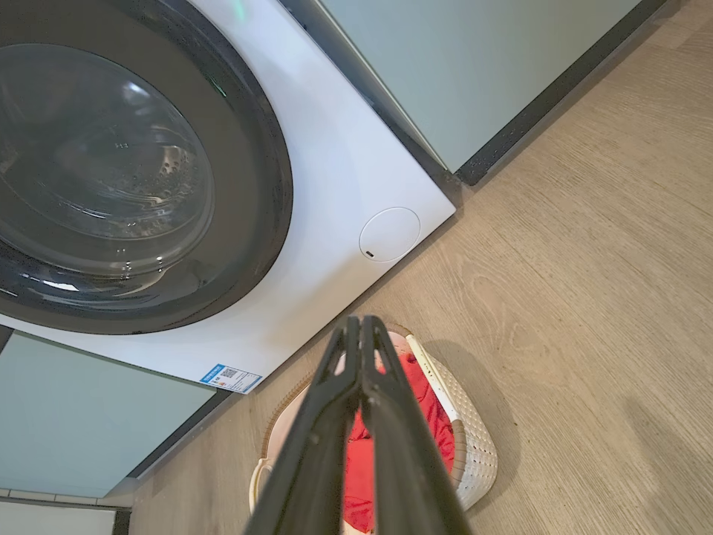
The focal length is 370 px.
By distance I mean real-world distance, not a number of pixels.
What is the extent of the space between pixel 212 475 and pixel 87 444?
0.286 m

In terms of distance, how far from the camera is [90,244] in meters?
0.521

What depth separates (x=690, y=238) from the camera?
1.388ft

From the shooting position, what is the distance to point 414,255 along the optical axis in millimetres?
714

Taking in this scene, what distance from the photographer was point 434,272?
0.662 meters

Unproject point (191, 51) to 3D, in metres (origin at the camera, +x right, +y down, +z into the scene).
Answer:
(-0.168, -0.220, 0.367)

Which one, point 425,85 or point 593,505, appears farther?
point 425,85

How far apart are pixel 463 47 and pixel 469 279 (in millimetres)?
342

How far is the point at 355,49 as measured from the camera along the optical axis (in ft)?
1.500

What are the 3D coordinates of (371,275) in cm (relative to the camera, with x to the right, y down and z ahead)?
(2.7, 1.5, 69.5)

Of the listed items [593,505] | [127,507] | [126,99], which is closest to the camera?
[593,505]

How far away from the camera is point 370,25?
1.466 ft

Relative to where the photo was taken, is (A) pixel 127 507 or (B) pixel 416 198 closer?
(B) pixel 416 198

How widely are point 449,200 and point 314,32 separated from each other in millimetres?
342

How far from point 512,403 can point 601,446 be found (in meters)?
0.106

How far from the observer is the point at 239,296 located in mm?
593

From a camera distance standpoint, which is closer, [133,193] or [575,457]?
[575,457]

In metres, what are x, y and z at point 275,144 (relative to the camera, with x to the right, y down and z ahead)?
(-0.100, -0.150, 0.446)

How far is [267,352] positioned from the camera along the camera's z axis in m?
0.753

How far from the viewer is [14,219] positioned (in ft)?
1.521

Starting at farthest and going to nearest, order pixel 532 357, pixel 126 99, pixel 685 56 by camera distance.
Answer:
pixel 685 56 → pixel 532 357 → pixel 126 99

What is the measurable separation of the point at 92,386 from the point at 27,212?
0.380 meters

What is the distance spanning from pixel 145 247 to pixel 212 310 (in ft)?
0.456
